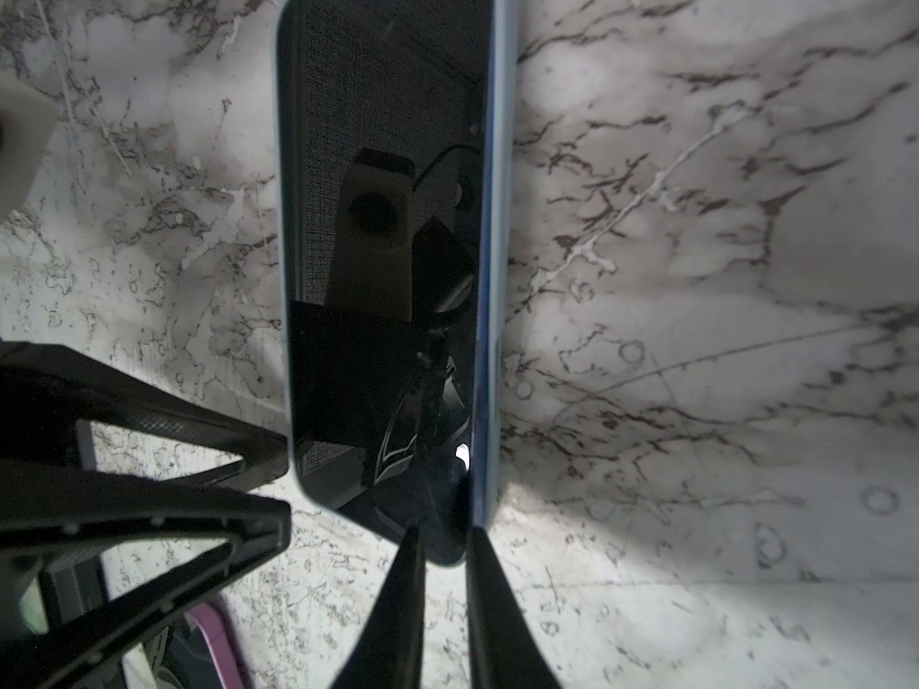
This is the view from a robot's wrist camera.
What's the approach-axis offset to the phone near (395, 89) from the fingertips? 2.4in along the approach axis.
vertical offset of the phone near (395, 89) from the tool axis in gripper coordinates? Move 3.8in up.
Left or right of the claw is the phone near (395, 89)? The answer is left.
